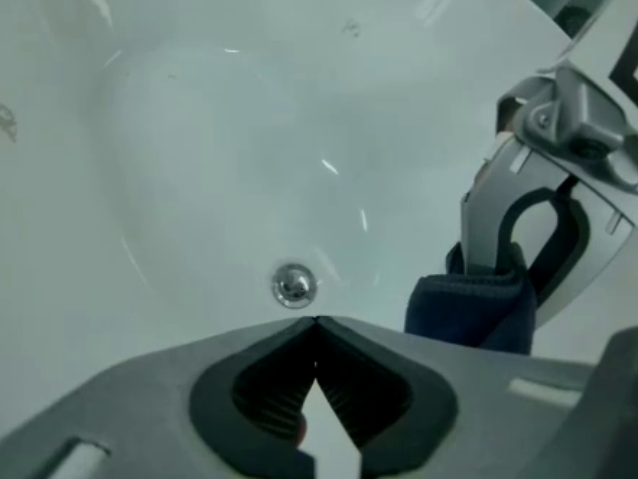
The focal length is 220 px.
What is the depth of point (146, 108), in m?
0.37
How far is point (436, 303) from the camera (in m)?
0.10
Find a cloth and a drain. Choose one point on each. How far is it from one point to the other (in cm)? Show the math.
Cloth: pixel (475, 315), depth ≈ 8.7 cm
Drain: pixel (292, 286), depth ≈ 32.0 cm
Offset across the image ≈ 12.9 cm
Depth offset = 32.0 - 8.7 = 23.3 cm
Total distance = √(offset across the image² + depth offset²) = √(12.9² + 23.3²) = 26.6 cm
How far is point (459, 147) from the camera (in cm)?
28.4
